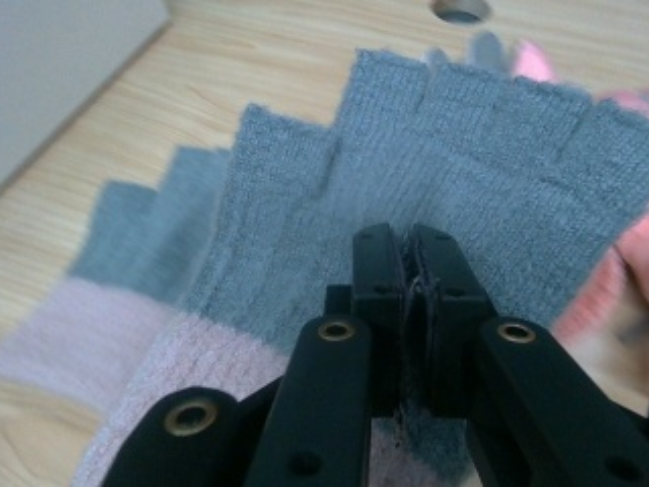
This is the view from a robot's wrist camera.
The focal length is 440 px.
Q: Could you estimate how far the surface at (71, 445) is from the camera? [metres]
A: 0.199 m
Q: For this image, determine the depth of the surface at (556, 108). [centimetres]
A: 9.6 cm
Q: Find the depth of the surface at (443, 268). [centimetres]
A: 8.0 cm
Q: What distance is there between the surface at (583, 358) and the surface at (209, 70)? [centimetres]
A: 30.7 cm
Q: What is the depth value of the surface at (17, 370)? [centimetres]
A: 19.4 cm
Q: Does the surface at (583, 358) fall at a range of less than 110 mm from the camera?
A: No
